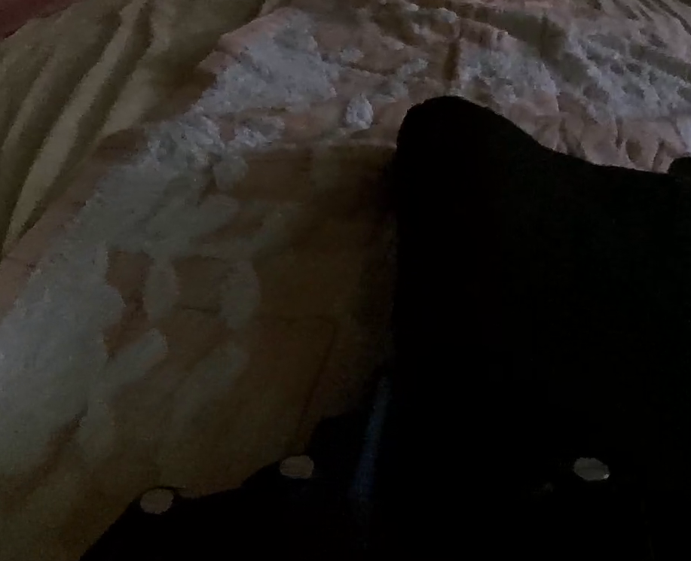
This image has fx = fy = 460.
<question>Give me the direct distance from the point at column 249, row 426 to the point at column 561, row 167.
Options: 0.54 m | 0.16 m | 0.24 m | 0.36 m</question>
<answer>0.16 m</answer>
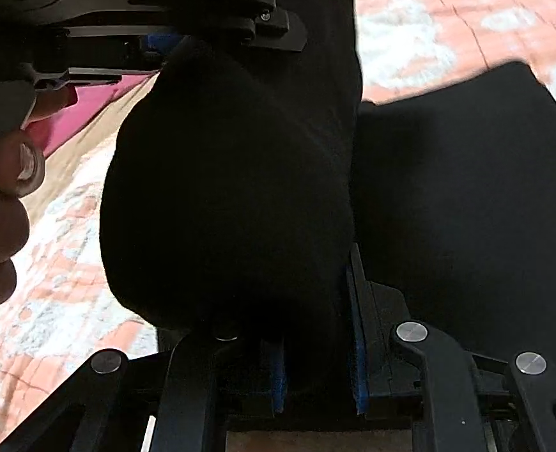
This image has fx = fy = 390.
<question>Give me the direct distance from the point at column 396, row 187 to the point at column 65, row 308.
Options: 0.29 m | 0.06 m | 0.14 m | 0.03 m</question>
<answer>0.29 m</answer>
